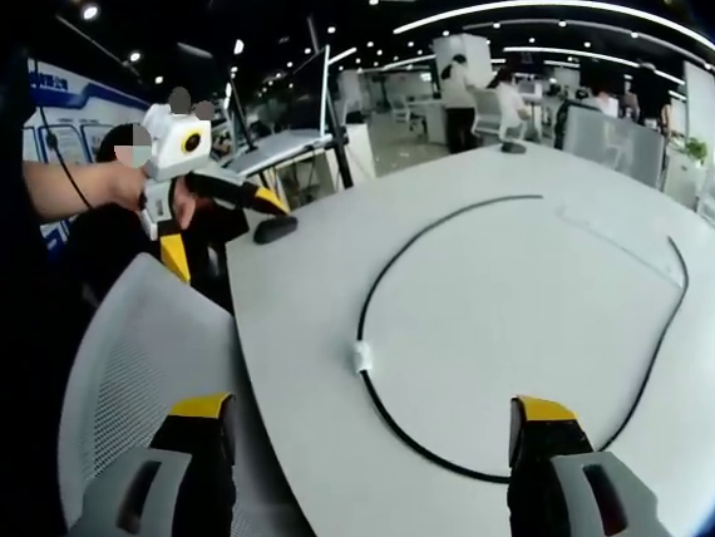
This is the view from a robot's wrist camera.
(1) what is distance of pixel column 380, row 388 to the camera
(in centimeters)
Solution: 23.2
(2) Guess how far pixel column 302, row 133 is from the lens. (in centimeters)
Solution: 68.5
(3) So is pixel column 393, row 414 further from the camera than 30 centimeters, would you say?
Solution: No
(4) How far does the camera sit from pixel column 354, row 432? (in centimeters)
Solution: 20.1
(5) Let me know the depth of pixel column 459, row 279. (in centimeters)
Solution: 32.8
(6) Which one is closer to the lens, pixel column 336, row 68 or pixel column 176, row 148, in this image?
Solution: pixel column 176, row 148
